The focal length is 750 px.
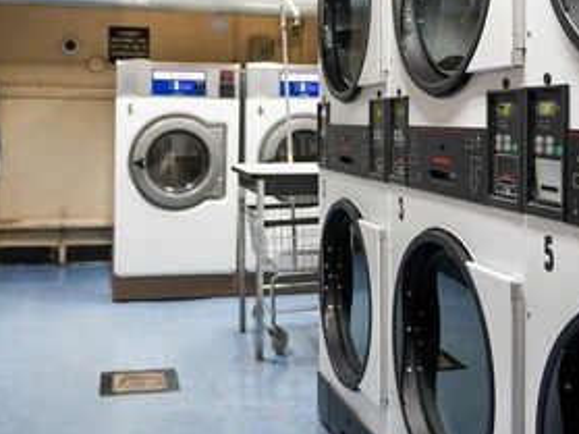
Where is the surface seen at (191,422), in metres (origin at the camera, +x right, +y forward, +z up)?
(-0.38, 3.07, -0.80)

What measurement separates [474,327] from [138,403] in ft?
5.73

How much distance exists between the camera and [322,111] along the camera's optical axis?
2.88 metres

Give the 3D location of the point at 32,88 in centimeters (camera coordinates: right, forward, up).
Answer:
(-208, 598, 104)

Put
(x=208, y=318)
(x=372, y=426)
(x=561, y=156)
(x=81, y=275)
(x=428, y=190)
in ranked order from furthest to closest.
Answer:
(x=81, y=275), (x=208, y=318), (x=372, y=426), (x=428, y=190), (x=561, y=156)

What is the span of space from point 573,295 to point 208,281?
3850mm

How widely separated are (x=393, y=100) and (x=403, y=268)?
48 centimetres

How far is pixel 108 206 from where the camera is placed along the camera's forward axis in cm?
622

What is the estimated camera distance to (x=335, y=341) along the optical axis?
2848mm

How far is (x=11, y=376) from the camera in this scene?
358 centimetres

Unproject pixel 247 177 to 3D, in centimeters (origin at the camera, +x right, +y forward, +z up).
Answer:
(-20, 356, 19)

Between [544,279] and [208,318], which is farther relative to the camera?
[208,318]

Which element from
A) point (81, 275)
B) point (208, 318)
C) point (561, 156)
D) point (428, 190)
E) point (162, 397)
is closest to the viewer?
point (561, 156)

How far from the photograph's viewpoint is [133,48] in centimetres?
608

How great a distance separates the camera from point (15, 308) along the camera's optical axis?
4793mm

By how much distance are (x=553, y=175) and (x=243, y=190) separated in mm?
2758

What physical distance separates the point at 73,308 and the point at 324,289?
7.96 feet

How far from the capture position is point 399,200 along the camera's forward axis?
7.09ft

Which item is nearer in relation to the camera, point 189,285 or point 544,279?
point 544,279

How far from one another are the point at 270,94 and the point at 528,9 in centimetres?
361

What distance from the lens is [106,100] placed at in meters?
6.13

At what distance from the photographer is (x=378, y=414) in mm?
2412

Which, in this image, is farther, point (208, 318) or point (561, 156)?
point (208, 318)
